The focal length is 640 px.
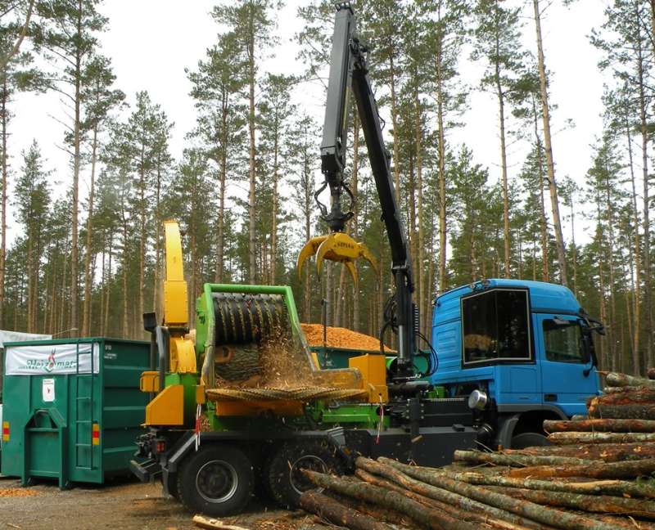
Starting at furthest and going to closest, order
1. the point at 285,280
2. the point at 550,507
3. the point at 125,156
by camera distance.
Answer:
the point at 285,280 → the point at 125,156 → the point at 550,507

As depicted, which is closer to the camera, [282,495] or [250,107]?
[282,495]

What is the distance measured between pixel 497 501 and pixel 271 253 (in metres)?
31.4

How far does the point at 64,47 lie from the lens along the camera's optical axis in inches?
1000

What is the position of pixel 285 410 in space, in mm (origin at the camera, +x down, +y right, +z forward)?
(1871, -543, 8234)

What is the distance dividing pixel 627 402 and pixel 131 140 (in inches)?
1297

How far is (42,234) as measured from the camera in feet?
143

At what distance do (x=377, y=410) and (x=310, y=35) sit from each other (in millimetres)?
18583

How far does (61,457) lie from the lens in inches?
406

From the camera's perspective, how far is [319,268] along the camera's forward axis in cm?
798

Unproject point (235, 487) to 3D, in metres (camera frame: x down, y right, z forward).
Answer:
(2.74, -1.13, 7.86)

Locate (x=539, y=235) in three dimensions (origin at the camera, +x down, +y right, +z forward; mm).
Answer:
(-2075, 14754, 44406)

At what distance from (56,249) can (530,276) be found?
128 ft

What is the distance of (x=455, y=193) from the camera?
33.9 meters

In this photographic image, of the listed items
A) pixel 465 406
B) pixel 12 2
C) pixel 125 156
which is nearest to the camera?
pixel 465 406

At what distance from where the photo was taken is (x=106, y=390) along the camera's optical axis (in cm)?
1045

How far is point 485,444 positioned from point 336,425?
2.36 meters

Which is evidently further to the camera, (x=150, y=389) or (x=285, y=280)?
(x=285, y=280)

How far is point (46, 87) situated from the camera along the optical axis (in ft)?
83.6

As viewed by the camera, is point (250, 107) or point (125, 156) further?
point (125, 156)

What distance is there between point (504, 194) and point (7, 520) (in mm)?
23693

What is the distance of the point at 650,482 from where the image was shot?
4.68 meters

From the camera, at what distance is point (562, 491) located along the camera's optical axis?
5.05 metres
